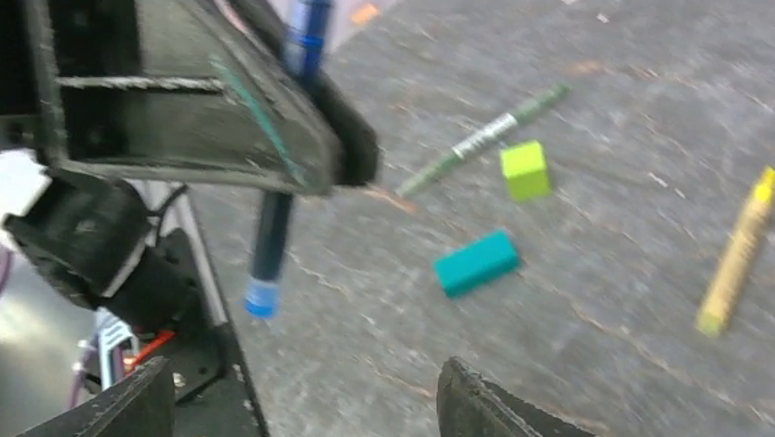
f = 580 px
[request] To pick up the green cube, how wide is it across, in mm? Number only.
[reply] 27
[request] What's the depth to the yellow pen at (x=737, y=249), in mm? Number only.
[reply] 290
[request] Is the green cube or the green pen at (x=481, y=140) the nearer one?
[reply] green cube
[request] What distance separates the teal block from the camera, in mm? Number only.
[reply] 361
